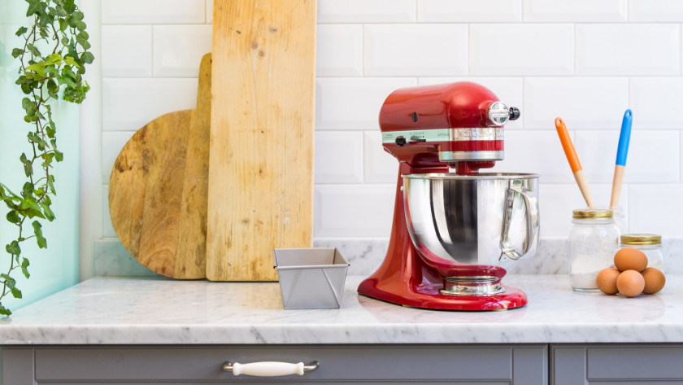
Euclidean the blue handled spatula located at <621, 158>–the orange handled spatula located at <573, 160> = 0.1 m
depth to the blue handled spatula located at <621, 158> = 1.8 m
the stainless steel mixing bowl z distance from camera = 1.5 m
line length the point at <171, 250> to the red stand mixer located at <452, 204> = 0.6 m
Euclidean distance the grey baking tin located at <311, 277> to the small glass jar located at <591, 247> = 0.5 m
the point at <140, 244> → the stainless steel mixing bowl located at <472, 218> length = 0.7 m
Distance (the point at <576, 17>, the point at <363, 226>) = 0.6 m
